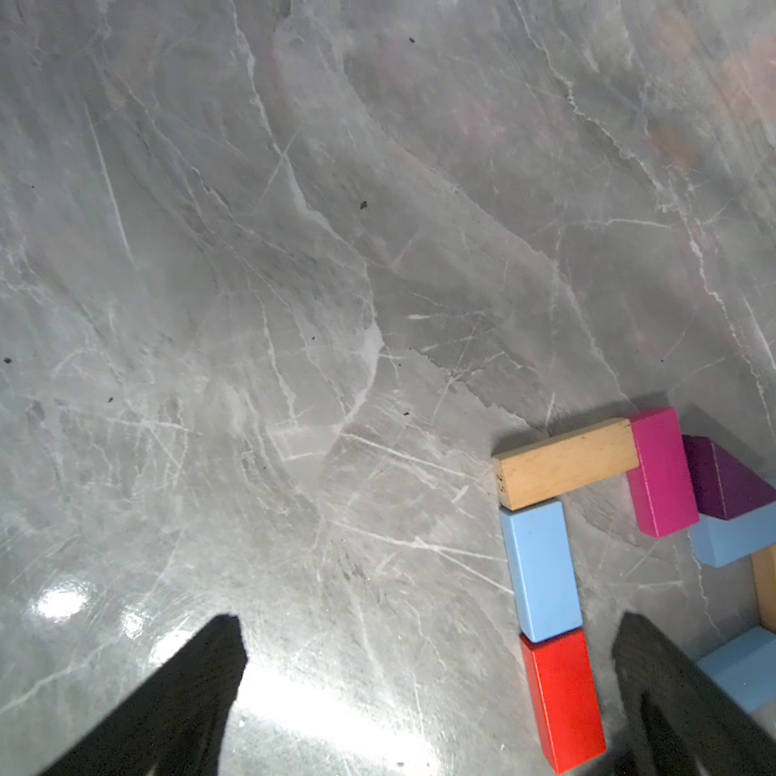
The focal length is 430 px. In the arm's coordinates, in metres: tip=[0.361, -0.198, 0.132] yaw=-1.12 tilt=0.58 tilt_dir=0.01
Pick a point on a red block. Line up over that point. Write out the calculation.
Red block: at (558, 664)
Spot straight below the gripper: (373, 515)
Offset right in the picture ≈ 0.089 m
Offset up in the picture ≈ -0.071 m
Picture right, in the arm's axes = (cos(yaw), sin(yaw)) = (cos(-1.12), sin(-1.12)) = (0.436, -0.900)
Picture up, in the arm's axes = (-sin(yaw), cos(yaw)) = (0.900, 0.436)
Move = offset right × picture right + offset up × picture up = 0.089 × (0.436, -0.900) + (-0.071) × (0.900, 0.436) = (-0.025, -0.111) m
New position = tip + move = (0.361, -0.198) + (-0.025, -0.111) = (0.336, -0.309) m
Length of the move = √((-0.025)² + (-0.111)²) = 0.114 m
Lined up already (within 0.02 m)? 0.114 ≥ 0.02, so no
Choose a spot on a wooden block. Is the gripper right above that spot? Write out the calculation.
Wooden block: at (593, 454)
Spot straight below the gripper: (373, 515)
Offset right in the picture ≈ 0.111 m
Offset up in the picture ≈ 0.025 m
Picture right, in the arm's axes = (cos(yaw), sin(yaw)) = (cos(-1.12), sin(-1.12)) = (0.436, -0.900)
Picture up, in the arm's axes = (-sin(yaw), cos(yaw)) = (0.900, 0.436)
Move = offset right × picture right + offset up × picture up = 0.111 × (0.436, -0.900) + 0.025 × (0.900, 0.436) = (0.071, -0.089) m
New position = tip + move = (0.361, -0.198) + (0.071, -0.089) = (0.432, -0.287) m
Length of the move = √(0.071² + (-0.089)²) = 0.114 m
Lined up (within 0.02 m)? 0.114 ≥ 0.02, so no
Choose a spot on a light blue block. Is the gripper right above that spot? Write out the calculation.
Light blue block: at (537, 537)
Spot straight below the gripper: (373, 515)
Offset right in the picture ≈ 0.079 m
Offset up in the picture ≈ -0.012 m
Picture right, in the arm's axes = (cos(yaw), sin(yaw)) = (cos(-1.12), sin(-1.12)) = (0.436, -0.900)
Picture up, in the arm's axes = (-sin(yaw), cos(yaw)) = (0.900, 0.436)
Move = offset right × picture right + offset up × picture up = 0.079 × (0.436, -0.900) + (-0.012) × (0.900, 0.436) = (0.024, -0.076) m
New position = tip + move = (0.361, -0.198) + (0.024, -0.076) = (0.385, -0.274) m
Length of the move = √(0.024² + (-0.076)²) = 0.080 m
Lined up (within 0.02 m)? 0.080 ≥ 0.02, so no
